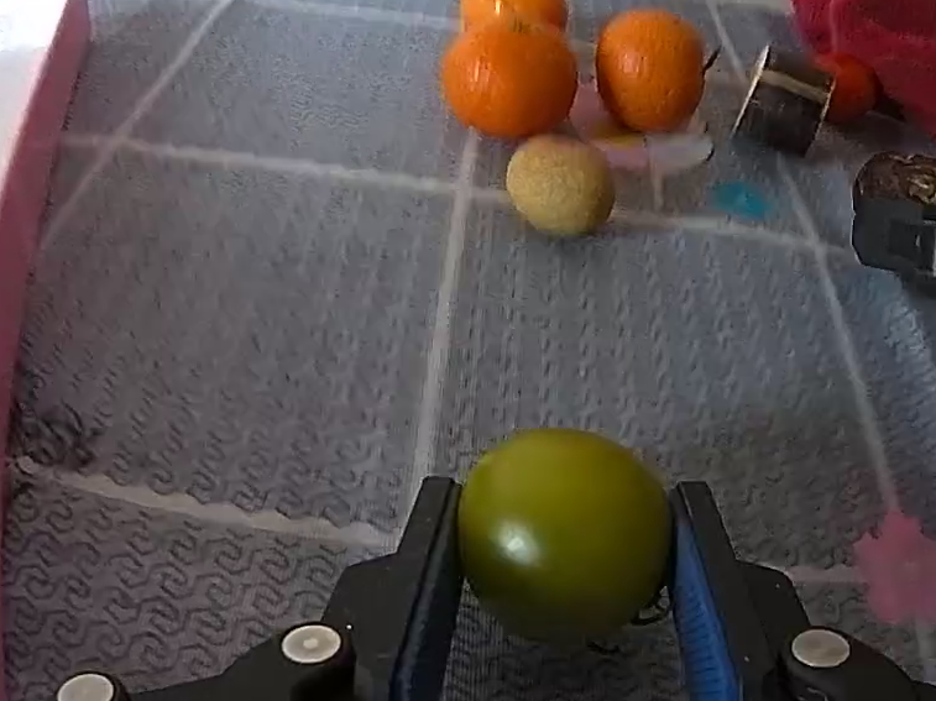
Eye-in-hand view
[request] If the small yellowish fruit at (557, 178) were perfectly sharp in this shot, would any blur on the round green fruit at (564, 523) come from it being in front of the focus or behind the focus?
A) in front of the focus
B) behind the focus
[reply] A)
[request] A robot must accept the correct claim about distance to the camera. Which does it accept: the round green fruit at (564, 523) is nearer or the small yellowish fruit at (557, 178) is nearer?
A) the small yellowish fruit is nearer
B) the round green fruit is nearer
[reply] B)
